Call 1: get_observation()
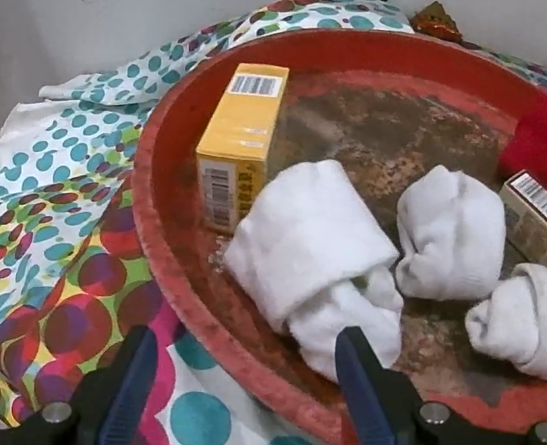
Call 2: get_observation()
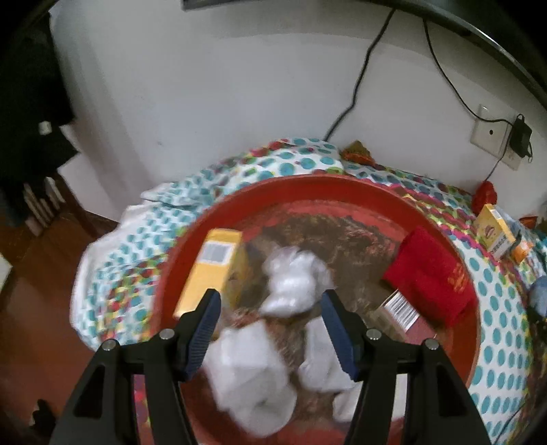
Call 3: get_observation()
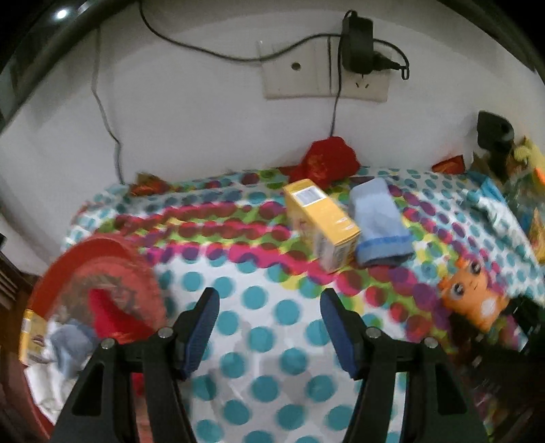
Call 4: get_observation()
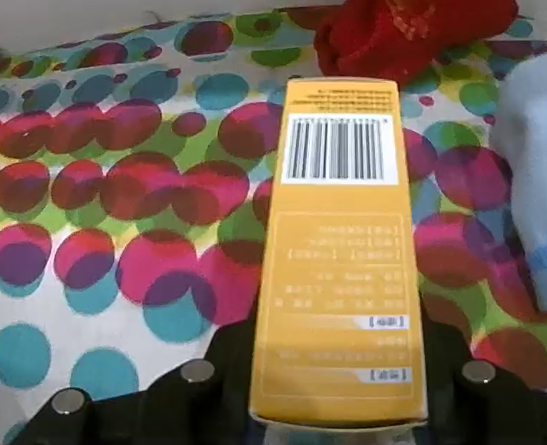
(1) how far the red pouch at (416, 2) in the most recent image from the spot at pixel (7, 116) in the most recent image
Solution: 20.8 centimeters.
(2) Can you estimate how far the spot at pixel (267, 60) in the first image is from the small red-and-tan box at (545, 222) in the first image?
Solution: 21.8 centimeters.
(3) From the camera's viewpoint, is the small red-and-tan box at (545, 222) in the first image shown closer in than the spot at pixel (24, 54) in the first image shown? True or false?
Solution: True.
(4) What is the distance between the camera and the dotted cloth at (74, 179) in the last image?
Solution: 17.0 centimeters.
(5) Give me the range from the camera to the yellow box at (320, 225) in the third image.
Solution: 17.3 centimeters.
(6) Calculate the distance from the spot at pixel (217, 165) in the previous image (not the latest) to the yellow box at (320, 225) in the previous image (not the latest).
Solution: 21.3 centimeters.
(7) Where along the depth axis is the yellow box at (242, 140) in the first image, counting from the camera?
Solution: 17.2 centimeters.
